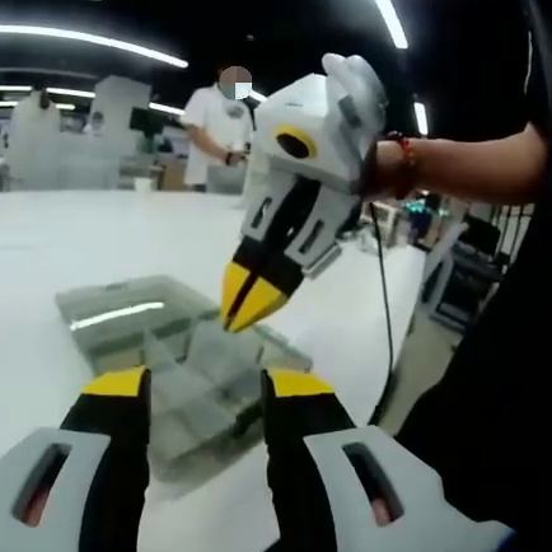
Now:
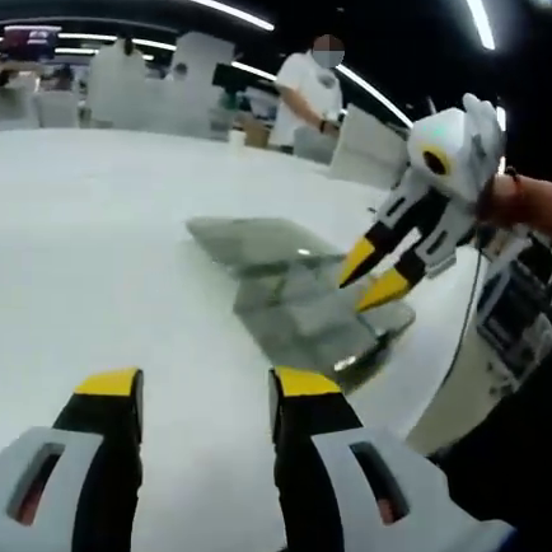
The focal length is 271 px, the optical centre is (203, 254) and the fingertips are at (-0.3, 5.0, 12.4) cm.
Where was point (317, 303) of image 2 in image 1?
[222, 352]
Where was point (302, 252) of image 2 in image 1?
[201, 305]
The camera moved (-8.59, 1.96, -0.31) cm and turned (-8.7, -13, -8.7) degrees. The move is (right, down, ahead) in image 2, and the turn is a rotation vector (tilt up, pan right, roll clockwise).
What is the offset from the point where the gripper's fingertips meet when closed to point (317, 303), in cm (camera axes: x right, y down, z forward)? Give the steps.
In image 1: (222, 352)
Lens distortion: too large to triangulate
Depth ~ 27.9 cm
Right of the camera ~ 12.7 cm
Down from the camera ~ 5.5 cm
Offset = (right, down, depth) - fingertips = (12.7, 5.5, 27.9) - (-0.3, 5.0, 12.4) = (13.0, 0.5, 15.5) cm
Is that point where the fingertips would close? no
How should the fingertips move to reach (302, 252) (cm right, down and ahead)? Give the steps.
In image 1: (201, 305)
Lens distortion: too large to triangulate
Depth ~ 33.5 cm
Right of the camera ~ 12.8 cm
Down from the camera ~ -0.2 cm
Offset = (right, down, depth) - fingertips = (12.8, -0.2, 33.5) - (-0.3, 5.0, 12.4) = (13.1, -5.2, 21.1) cm
Is that point where the fingertips would close? no
